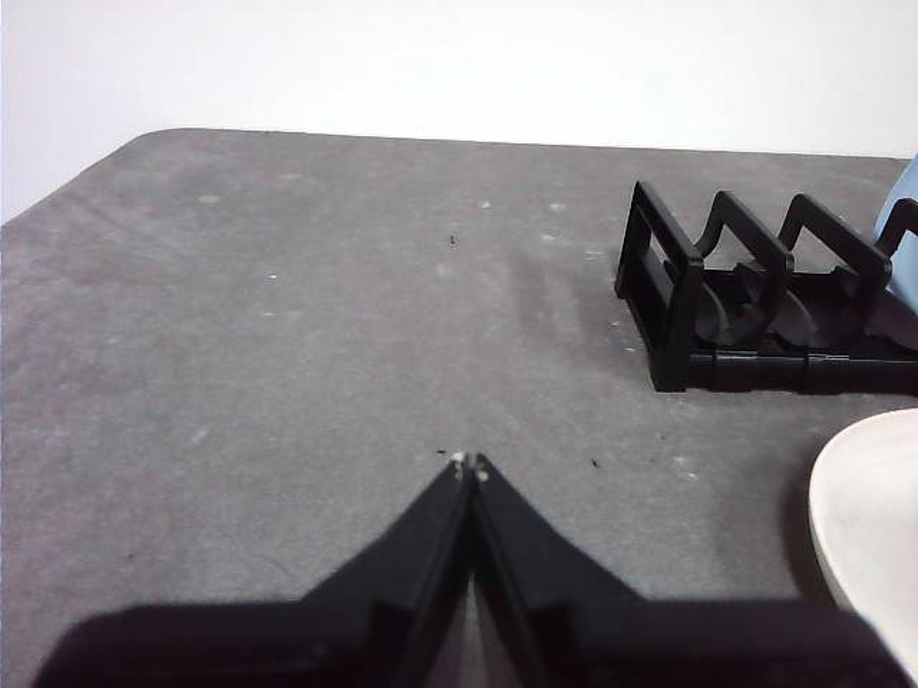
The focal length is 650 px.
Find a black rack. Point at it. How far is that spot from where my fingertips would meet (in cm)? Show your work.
Where the fingertips would meet: at (469, 476), depth ≈ 13.3 cm
Black rack: at (753, 326), depth ≈ 35.3 cm
Forward = object depth − fingertip depth = 35.3 − 13.3 = 22.0 cm
Right of the fingertips ≈ 15.3 cm
Down from the fingertips ≈ -3.7 cm
Distance = √(forward² + right² + down²) = √(22.0² + 15.3² + (-3.7)²) = 27.1 cm
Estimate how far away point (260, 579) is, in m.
0.24
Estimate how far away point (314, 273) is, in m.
0.45
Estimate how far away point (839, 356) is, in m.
0.36
